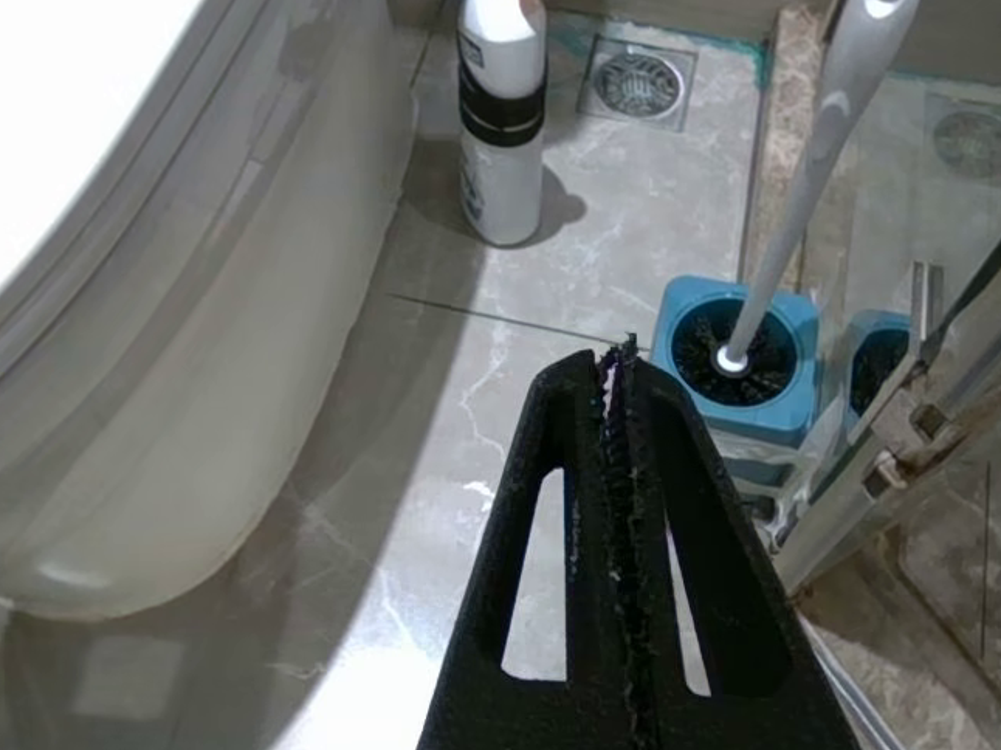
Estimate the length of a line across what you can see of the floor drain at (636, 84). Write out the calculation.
Actual size: about 7.7 cm
Edges: (594, 75), (681, 95)
Size in pixels = sqrt((681 - 594)^2 + (95 - 75)^2) = 89 px
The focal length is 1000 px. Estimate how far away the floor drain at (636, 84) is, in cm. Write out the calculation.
Depth = focal length * actual size / size in pixels = 1000 * 7.7 / 89 = 86.5 cm
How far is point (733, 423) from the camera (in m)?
0.565
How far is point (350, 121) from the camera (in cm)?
69.0
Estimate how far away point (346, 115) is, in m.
0.684
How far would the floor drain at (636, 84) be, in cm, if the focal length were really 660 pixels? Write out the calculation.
Depth = focal length * actual size / size in pixels = 660 * 7.7 / 89 = 57.1 cm
